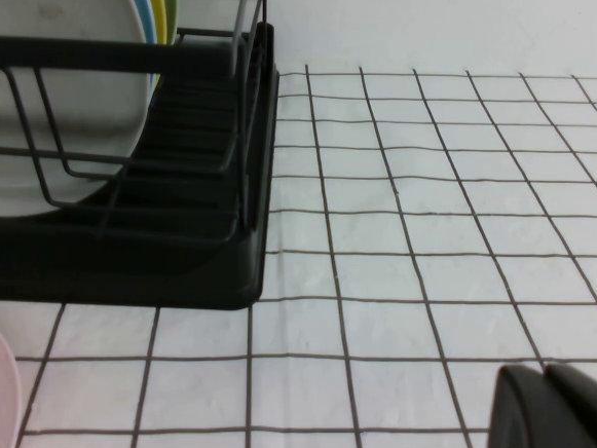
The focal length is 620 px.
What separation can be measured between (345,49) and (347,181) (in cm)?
19.5

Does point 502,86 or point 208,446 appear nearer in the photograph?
point 208,446

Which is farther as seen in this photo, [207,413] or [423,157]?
[423,157]

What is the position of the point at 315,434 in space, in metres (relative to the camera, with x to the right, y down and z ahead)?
(0.009, 0.103, 0.304)

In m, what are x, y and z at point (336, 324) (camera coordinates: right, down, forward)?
(0.022, 0.058, 0.356)

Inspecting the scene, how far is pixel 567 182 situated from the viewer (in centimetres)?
48.2

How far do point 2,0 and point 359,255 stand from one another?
9.89 inches

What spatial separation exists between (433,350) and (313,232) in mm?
113

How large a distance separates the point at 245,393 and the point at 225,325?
0.045 metres

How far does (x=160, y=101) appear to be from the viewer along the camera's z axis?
1.647 ft

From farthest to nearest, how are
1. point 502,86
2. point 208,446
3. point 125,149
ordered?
point 502,86, point 125,149, point 208,446

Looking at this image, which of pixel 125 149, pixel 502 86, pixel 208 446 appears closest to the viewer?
pixel 208 446

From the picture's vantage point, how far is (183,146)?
0.456 meters

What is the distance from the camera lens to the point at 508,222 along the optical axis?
439 mm

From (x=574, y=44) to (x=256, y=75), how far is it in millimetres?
331

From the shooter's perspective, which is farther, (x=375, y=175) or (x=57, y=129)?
(x=375, y=175)

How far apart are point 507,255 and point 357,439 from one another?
175mm

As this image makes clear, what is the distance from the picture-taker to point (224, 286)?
0.351m

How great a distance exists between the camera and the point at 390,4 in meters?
0.575

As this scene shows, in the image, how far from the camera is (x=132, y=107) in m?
0.354

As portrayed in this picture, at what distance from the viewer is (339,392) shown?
1.059 feet

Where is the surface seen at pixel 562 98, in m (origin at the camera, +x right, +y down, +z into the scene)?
(0.245, -0.117, 0.589)

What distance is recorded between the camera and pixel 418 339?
35.3 cm
